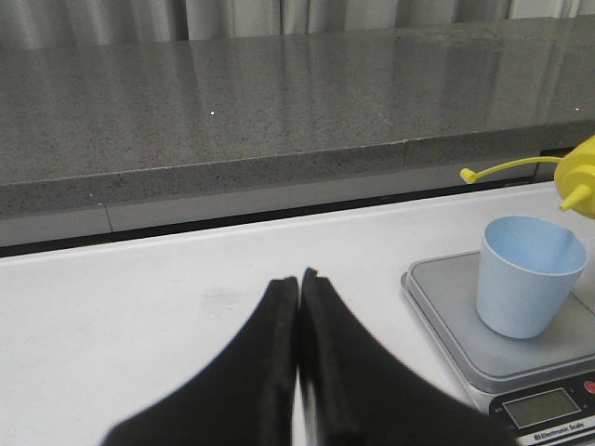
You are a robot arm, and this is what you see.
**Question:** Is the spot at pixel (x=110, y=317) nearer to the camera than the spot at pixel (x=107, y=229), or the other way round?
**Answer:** the spot at pixel (x=110, y=317)

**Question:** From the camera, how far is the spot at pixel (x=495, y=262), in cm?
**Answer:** 35.5 centimetres

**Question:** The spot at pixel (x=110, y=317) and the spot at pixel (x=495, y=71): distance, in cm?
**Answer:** 72.6 centimetres

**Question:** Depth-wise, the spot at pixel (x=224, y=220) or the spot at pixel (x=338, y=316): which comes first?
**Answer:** the spot at pixel (x=338, y=316)

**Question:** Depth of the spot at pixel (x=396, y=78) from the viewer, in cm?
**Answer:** 78.7 centimetres

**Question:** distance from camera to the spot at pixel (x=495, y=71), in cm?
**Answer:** 80.9 centimetres

